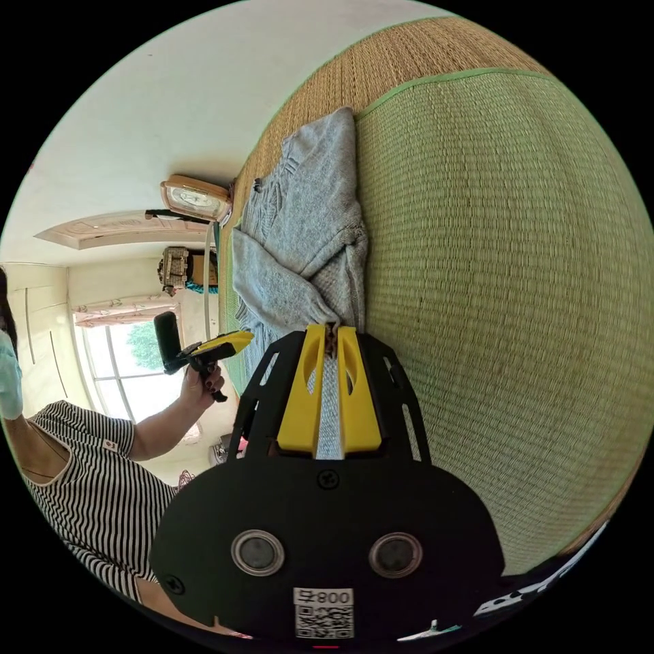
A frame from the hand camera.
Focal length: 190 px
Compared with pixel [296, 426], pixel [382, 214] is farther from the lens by 70 mm.
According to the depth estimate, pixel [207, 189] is 532 mm from the camera.
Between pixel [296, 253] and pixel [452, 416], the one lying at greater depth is pixel [296, 253].
